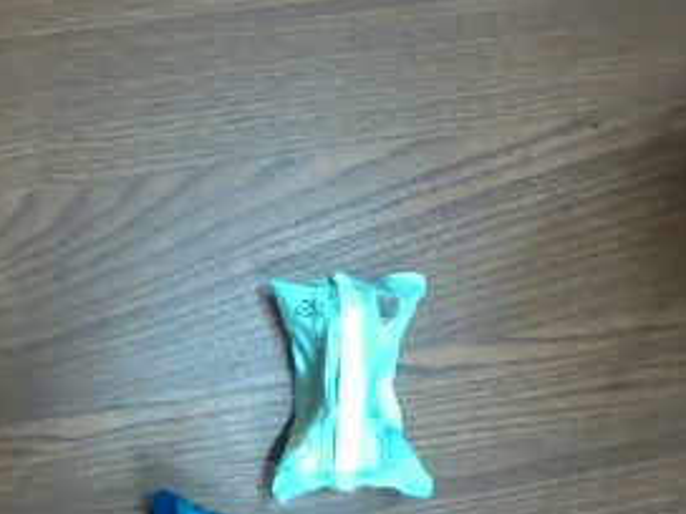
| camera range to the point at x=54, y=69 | 45.0 centimeters |
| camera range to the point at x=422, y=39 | 51.0 centimeters |
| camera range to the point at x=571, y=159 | 51.8 centimeters |
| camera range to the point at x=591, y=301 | 50.4 centimeters |
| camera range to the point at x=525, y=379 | 48.4 centimeters |
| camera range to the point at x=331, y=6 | 49.9 centimeters |
